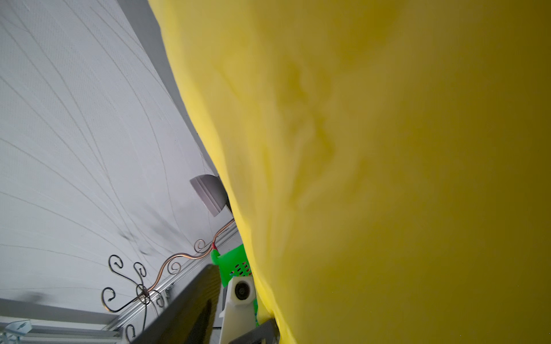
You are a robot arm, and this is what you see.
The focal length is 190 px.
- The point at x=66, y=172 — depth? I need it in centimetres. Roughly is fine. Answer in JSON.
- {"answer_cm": 44}
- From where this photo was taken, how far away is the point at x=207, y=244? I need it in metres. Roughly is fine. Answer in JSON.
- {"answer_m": 0.89}
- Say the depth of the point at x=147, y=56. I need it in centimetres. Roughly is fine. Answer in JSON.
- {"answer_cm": 41}
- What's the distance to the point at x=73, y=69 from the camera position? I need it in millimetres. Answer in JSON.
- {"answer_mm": 356}
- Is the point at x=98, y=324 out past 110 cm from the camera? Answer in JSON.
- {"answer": false}
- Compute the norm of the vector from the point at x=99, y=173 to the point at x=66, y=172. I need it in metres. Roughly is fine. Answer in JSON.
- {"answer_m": 0.06}
